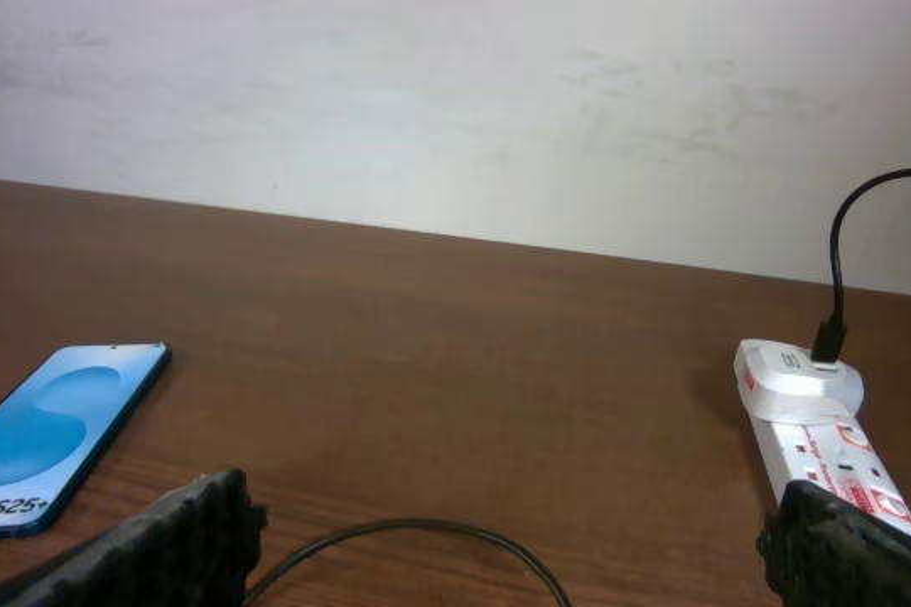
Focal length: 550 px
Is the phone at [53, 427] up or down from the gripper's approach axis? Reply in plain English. In the gripper's own frame, pointing straight at the phone at [53, 427] requires the gripper to move down.
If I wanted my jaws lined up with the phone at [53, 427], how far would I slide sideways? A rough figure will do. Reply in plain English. In the left-right direction, the phone at [53, 427] is displaced from the claw by 0.28 metres to the left.
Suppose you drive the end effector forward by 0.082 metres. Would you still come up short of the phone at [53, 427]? yes
